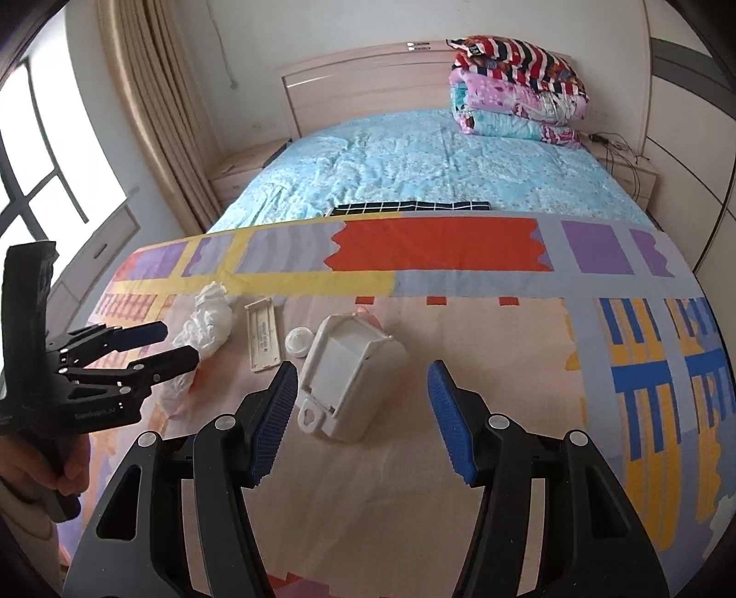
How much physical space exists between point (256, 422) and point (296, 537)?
10.0cm

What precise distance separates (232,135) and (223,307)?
6.853 ft

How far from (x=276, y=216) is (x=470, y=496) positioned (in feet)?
2.868

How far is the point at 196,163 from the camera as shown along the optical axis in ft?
4.504

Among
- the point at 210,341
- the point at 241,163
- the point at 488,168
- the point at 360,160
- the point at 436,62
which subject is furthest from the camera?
the point at 241,163

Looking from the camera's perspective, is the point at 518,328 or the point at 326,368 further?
the point at 518,328

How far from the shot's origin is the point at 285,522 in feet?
0.380

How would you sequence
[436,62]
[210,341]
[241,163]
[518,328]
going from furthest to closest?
[241,163] > [436,62] > [210,341] > [518,328]

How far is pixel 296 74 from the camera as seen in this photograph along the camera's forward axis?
126.9 centimetres

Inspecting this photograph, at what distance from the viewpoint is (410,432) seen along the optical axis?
5.48 inches

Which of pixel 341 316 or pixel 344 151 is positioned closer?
pixel 341 316

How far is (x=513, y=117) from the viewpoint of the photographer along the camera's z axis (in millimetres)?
938

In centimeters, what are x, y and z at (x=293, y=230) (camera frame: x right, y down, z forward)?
(-7.4, -7.0, 27.0)

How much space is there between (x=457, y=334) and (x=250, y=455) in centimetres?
14.0

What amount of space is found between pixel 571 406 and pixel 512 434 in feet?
0.316

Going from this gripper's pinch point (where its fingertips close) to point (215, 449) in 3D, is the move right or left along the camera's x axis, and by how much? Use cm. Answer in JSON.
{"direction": "left", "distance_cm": 4.1}

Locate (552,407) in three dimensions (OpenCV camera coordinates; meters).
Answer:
(0.104, 0.061, 0.126)

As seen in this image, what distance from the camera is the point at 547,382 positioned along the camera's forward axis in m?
0.136

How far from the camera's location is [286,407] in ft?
0.305

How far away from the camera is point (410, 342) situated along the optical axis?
174 mm

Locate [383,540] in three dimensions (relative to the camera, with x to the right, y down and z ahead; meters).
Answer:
(0.008, 0.121, 0.104)

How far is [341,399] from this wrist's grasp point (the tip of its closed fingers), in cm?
1.8

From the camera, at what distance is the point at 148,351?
21.4cm

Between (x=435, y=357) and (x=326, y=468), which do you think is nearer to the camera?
(x=326, y=468)

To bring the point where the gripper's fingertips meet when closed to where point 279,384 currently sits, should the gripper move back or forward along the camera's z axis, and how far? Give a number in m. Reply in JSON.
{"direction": "back", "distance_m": 0.034}

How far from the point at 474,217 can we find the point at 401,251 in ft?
0.253

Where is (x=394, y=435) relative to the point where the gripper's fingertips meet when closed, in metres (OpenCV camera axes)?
(0.014, 0.036, 0.011)
